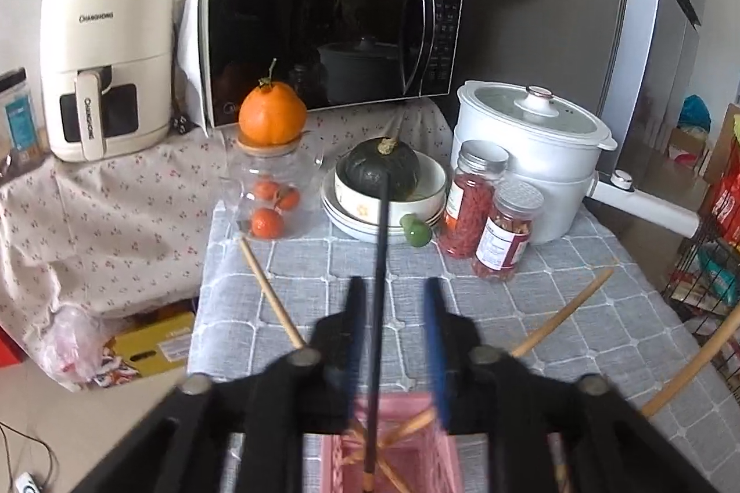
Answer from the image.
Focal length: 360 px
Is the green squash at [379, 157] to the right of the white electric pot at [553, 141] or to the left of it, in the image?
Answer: Left
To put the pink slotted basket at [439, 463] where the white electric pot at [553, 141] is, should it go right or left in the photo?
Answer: Right
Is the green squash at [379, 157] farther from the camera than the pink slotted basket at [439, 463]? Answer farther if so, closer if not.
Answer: Farther
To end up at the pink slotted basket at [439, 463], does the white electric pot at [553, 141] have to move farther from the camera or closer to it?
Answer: Closer
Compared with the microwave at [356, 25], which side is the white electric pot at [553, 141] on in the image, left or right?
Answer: Right
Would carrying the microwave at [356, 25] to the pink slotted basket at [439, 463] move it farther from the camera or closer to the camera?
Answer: Closer
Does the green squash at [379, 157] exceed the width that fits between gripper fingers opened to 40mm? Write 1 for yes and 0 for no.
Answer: 1
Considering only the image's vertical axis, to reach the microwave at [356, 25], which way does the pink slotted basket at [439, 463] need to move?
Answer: Up
